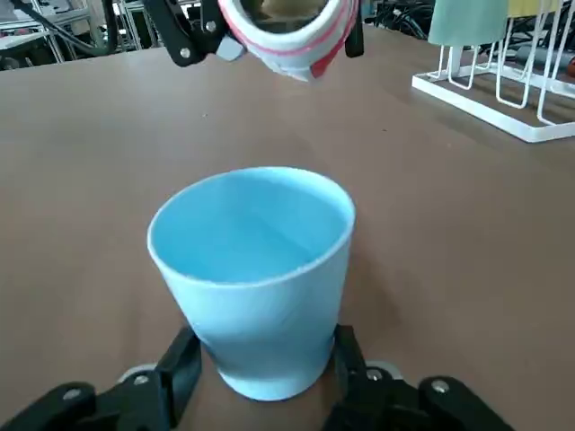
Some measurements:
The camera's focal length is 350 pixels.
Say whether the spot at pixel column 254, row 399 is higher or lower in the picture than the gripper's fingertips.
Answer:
lower
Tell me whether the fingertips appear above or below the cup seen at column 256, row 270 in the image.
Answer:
below
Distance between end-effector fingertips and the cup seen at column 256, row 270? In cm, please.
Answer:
3.6 centimetres
